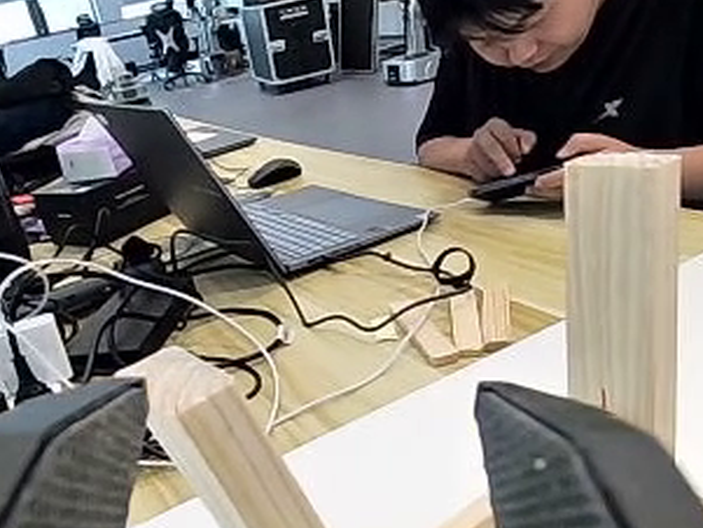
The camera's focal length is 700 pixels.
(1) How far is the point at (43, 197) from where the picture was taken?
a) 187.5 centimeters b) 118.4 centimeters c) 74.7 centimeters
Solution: b
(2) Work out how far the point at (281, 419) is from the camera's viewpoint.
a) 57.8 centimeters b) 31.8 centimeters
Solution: a
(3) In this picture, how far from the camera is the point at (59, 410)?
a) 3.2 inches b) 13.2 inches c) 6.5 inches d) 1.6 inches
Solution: a
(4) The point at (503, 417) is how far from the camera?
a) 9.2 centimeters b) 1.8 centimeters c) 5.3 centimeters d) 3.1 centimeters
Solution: a
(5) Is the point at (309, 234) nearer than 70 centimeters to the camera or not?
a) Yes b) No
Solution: b
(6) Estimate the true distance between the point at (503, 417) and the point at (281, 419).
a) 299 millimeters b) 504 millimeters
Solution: b
